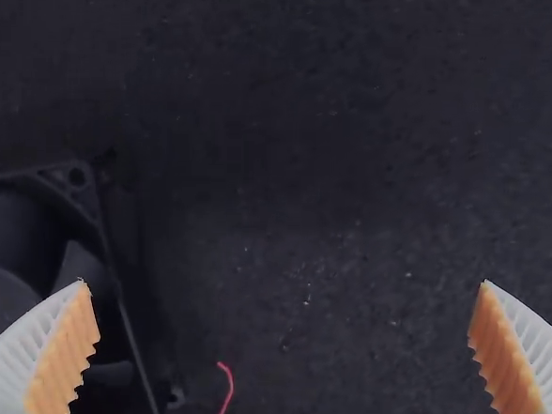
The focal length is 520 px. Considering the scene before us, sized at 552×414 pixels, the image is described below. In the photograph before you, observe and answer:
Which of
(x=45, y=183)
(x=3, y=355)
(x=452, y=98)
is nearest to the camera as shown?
(x=3, y=355)

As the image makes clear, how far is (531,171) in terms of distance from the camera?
5.94 inches

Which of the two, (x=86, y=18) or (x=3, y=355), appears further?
(x=86, y=18)

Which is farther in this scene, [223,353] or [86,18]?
[223,353]

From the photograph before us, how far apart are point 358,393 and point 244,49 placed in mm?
120

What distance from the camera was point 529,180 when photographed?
152 mm

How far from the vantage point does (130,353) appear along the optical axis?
0.138 meters

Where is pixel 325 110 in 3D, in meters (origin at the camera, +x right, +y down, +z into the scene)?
(0.014, -0.028, 0.147)

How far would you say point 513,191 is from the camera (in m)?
0.152

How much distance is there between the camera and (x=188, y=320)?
16.2cm

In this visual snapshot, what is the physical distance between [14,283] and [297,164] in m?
0.090

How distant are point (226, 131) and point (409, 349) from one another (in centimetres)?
9.4

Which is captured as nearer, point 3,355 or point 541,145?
point 3,355

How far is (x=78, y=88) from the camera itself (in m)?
0.144

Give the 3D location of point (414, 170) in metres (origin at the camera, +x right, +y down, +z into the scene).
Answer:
(0.042, -0.011, 0.151)

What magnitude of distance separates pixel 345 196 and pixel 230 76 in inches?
1.93

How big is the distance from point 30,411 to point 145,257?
7.6cm

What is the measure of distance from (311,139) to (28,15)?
101mm

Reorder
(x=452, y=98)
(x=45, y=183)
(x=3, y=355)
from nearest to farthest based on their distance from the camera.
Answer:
(x=3, y=355) → (x=45, y=183) → (x=452, y=98)

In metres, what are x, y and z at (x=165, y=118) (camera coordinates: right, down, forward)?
(-0.032, -0.026, 0.147)

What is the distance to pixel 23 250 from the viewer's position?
0.423 feet

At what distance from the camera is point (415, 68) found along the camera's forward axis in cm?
14.4

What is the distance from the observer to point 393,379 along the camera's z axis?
16.8cm
